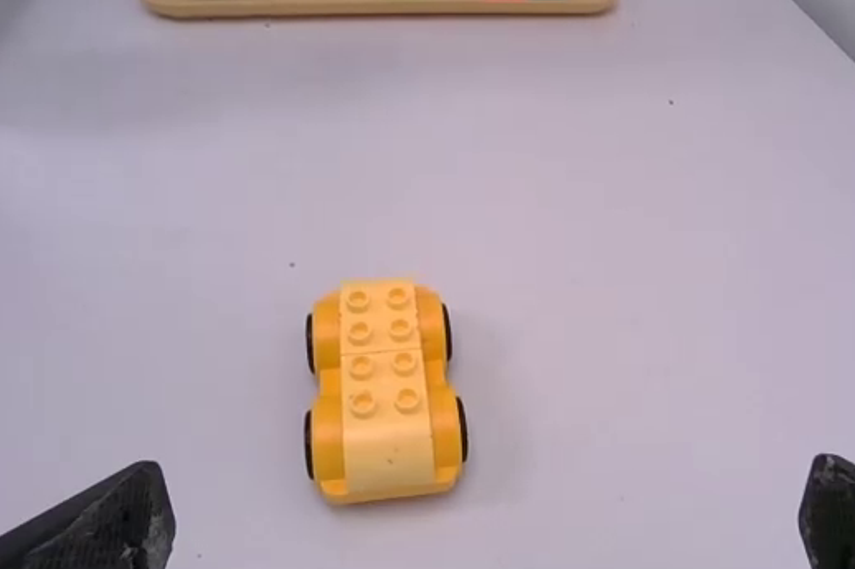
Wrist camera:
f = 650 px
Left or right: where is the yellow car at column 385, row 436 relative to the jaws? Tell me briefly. Hmm, left.
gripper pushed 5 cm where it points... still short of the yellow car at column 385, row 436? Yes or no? yes
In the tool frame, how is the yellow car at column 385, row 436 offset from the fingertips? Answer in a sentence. The gripper should go 3.6 cm to the left, 8.5 cm down and 10.9 cm forward.
